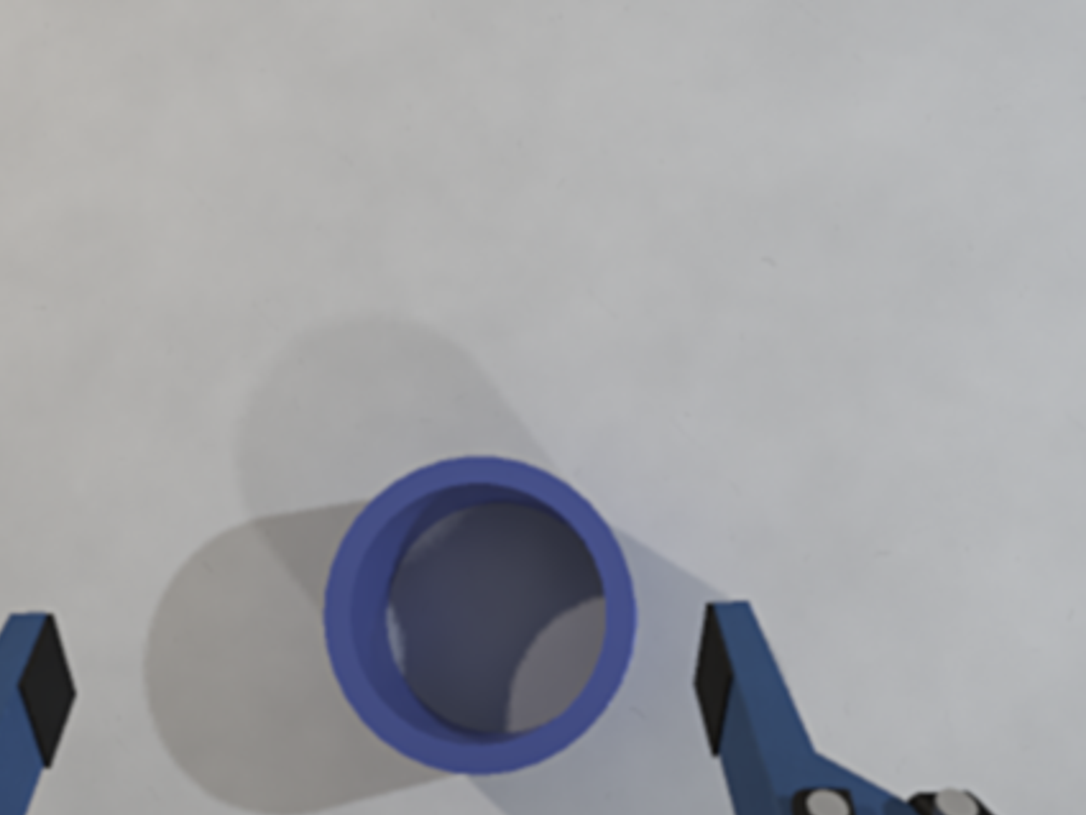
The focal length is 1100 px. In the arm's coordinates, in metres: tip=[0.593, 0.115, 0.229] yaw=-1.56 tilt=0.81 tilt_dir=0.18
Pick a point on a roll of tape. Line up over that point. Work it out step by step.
Roll of tape: at (369, 614)
Where the gripper would land, going straight down: (528, 647)
Error right in the picture ≈ -0.048 m
Error up in the picture ≈ 0.012 m
Picture right, in the arm's axes = (cos(yaw), sin(yaw)) = (cos(-1.56), sin(-1.56)) = (0.011, -1.000)
Picture up, in the arm's axes = (-sin(yaw), cos(yaw)) = (1.000, 0.011)
Move = error right · picture right + error up · picture up = -0.048 · (0.011, -1.000) + 0.012 · (1.000, 0.011) = (0.011, 0.048) m
New position = tip + move = (0.593, 0.115) + (0.011, 0.048) = (0.604, 0.163) m
Distance to move = √(0.011² + 0.048²) = 0.049 m
Lined up before the move (within 0.02 m)? 0.049 ≥ 0.02, so no
